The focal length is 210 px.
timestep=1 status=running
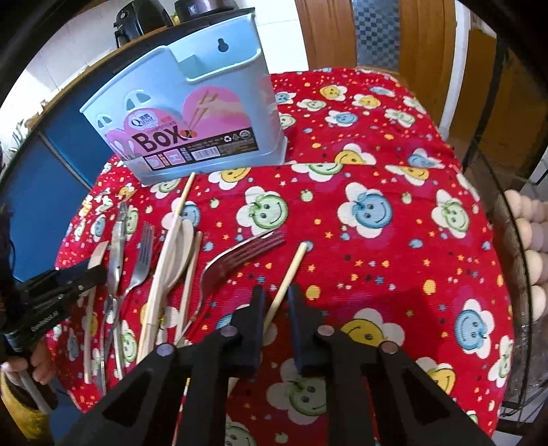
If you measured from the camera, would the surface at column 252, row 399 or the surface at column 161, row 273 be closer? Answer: the surface at column 252, row 399
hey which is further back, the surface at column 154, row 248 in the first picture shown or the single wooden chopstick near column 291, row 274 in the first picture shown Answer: the surface at column 154, row 248 in the first picture shown
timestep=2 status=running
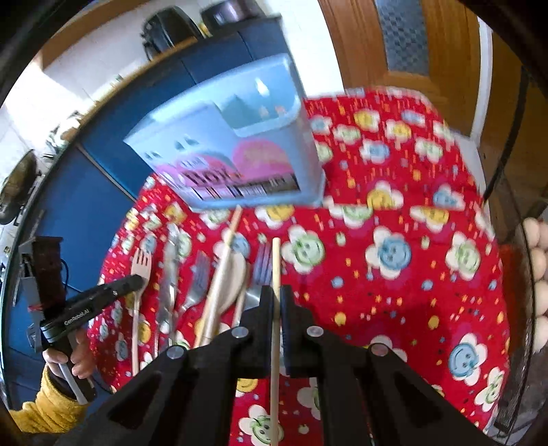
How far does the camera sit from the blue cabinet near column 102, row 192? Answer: 48.4 cm
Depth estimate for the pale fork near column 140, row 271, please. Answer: 22.7 cm
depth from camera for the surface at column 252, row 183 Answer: 19.7 cm
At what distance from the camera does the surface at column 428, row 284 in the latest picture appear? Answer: 12.9 cm
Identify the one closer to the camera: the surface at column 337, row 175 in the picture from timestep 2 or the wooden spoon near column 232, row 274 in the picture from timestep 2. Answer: the wooden spoon near column 232, row 274 in the picture from timestep 2
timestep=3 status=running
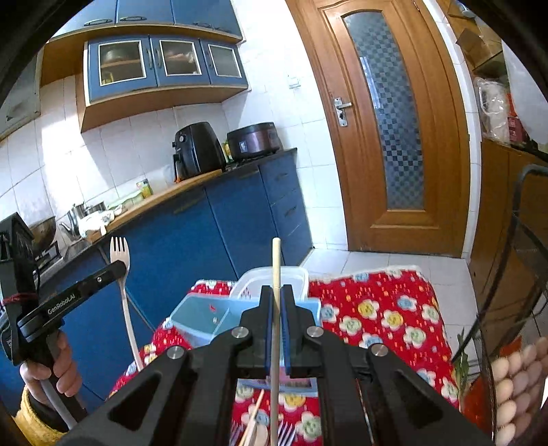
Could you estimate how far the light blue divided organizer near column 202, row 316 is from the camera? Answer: 28.9 cm
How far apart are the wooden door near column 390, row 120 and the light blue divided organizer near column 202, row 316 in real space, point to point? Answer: 125.4 cm
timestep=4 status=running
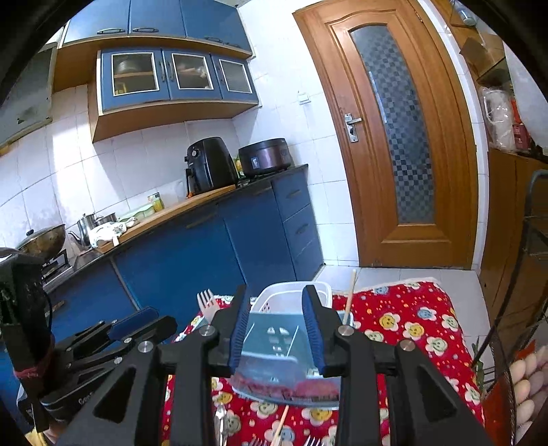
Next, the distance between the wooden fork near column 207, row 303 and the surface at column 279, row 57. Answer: 156.6 cm
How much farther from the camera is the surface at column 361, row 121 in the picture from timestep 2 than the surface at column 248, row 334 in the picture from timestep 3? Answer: 18.0 cm
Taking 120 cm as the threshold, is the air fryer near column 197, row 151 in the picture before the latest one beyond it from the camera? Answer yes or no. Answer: no
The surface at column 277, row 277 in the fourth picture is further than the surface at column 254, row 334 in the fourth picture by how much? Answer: 89.6 cm
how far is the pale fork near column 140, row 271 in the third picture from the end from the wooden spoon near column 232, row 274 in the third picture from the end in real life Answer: 13.5 cm
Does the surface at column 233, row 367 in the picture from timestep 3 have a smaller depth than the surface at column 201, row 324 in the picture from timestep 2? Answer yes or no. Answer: yes
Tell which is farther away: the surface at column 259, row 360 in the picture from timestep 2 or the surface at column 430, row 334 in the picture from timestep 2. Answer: the surface at column 430, row 334 in the picture from timestep 2
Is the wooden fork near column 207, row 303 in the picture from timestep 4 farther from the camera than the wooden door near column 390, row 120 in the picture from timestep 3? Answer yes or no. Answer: no
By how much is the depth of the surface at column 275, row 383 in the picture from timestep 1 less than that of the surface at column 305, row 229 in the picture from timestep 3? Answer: 145.1 cm
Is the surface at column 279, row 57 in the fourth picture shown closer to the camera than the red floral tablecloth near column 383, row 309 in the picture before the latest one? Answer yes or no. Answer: no
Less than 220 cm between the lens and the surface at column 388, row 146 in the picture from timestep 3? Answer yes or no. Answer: yes
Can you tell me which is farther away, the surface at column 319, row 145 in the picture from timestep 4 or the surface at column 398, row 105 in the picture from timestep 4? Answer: the surface at column 319, row 145 in the picture from timestep 4
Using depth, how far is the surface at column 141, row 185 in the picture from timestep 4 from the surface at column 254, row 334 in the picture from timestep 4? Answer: 111.0 cm
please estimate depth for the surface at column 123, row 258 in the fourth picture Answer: 51.9 cm
